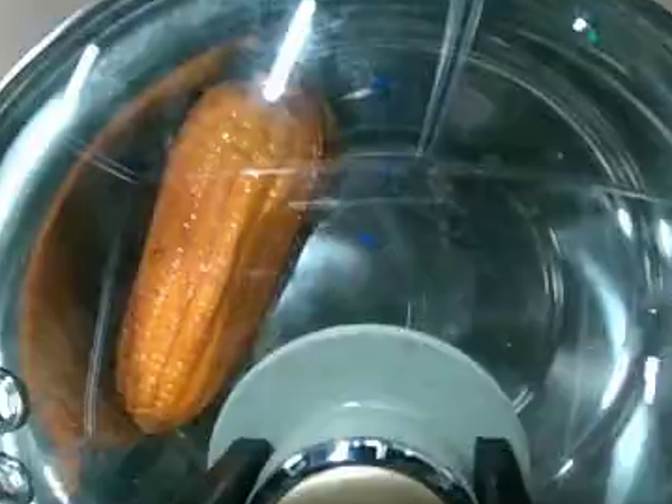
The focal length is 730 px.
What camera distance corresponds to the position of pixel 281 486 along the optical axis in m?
0.13

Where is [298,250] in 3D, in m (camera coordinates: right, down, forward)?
(-0.012, -0.001, 0.252)

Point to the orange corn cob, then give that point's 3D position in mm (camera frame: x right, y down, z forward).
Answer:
(212, 257), at (-38, 2, 234)

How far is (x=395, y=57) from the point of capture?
0.21 metres

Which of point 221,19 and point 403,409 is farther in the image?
point 221,19

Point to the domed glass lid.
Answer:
(596,150)

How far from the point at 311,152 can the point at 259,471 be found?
11.6 cm

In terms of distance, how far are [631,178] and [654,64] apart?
1.53 inches

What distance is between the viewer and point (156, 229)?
22.6 cm

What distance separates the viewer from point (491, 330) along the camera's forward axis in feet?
0.81

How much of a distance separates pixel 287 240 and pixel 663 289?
12.1cm

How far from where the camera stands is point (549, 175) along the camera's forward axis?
223mm

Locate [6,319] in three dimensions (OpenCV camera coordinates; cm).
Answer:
(-8.4, 1.7, 19.6)

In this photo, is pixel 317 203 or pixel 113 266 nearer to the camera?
pixel 113 266

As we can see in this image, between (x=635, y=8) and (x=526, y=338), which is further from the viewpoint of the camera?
(x=526, y=338)

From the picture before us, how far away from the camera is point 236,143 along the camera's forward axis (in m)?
0.22

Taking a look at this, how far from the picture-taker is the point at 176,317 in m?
0.23

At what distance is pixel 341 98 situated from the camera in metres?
0.22

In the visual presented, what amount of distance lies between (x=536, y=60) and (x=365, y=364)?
0.343ft
